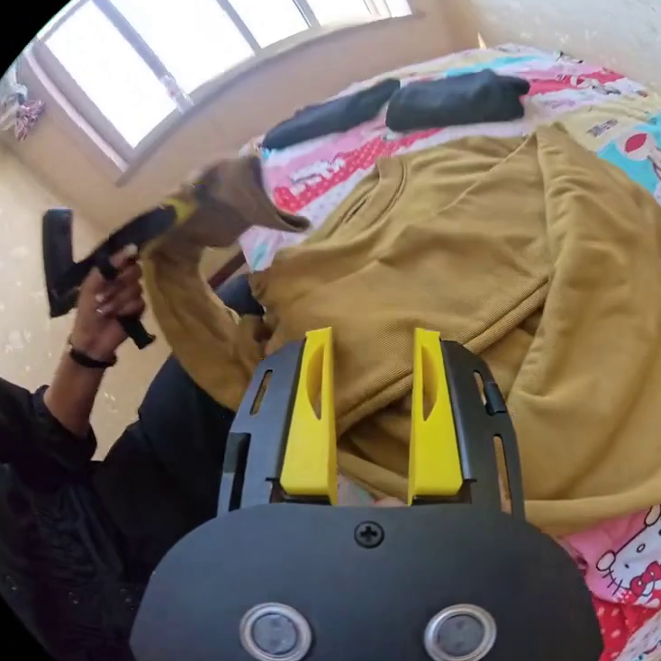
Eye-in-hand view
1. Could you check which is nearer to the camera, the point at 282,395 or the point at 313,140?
The point at 282,395
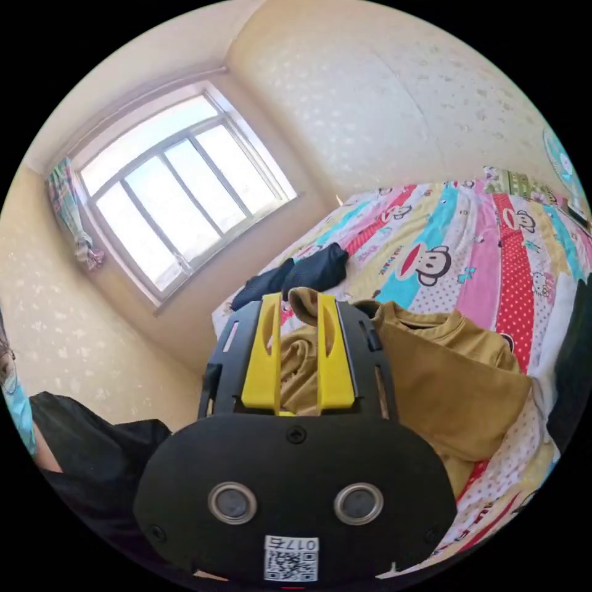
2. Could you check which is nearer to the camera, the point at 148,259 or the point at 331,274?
The point at 331,274
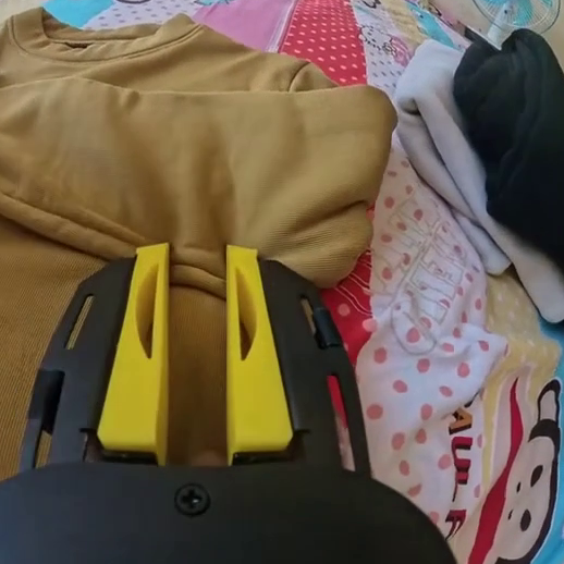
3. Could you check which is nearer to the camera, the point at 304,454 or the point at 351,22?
The point at 304,454
